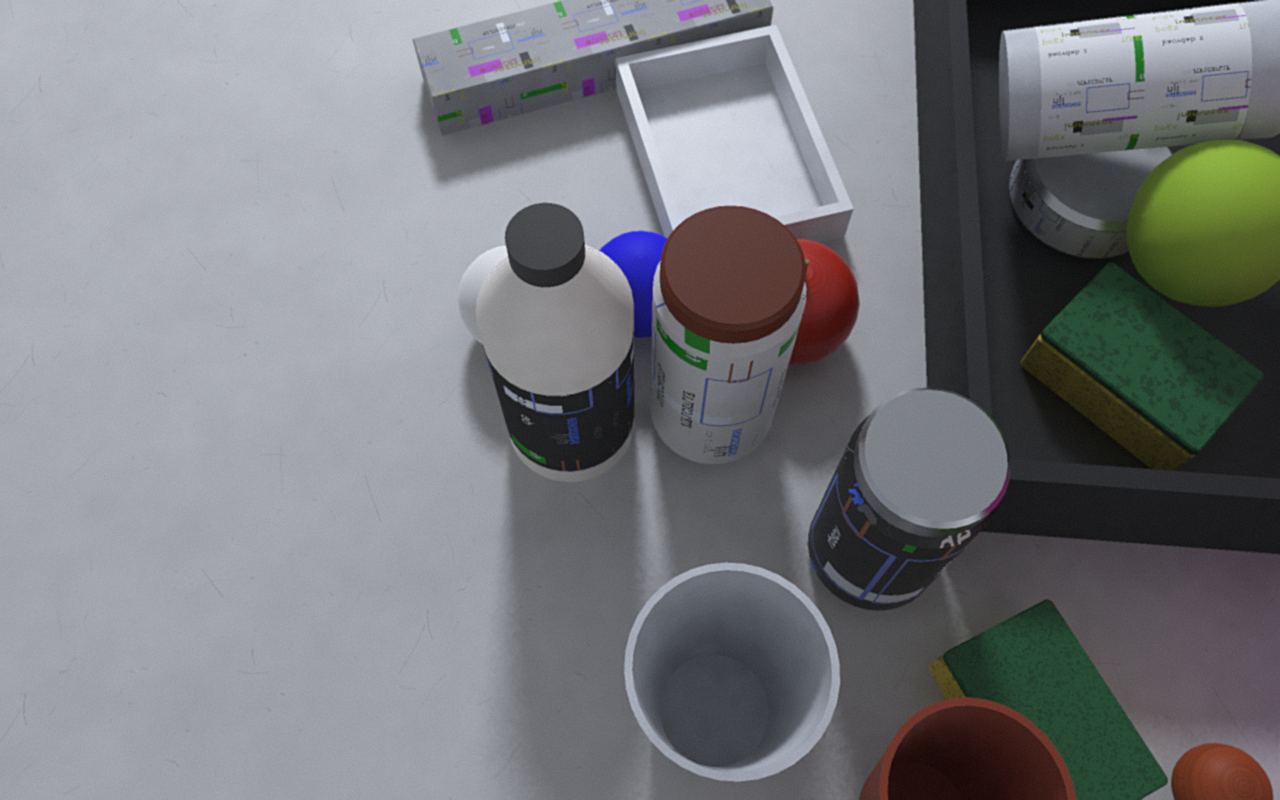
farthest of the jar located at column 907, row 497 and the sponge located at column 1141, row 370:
the sponge
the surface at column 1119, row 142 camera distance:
54.0 cm
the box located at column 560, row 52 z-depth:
62.7 cm
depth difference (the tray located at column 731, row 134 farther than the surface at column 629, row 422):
10.6 cm
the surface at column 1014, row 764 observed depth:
43.0 cm
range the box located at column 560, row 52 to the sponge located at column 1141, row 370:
36.4 cm
